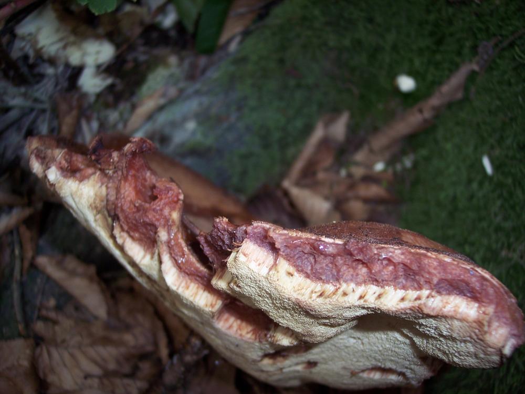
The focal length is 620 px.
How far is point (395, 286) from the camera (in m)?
0.240
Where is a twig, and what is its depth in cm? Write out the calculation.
Position in the image: (17, 284)
Edge pixels: (14, 229), (22, 335)
Span in the image = √((22 - 14)² + (335 - 229)²) = 106 px
True span ≈ 6.0 cm
Depth = focal length · true span / span in the image = 620 · 6.0 / 106 = 35.1 cm
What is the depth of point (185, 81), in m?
0.404
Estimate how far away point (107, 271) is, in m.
0.395
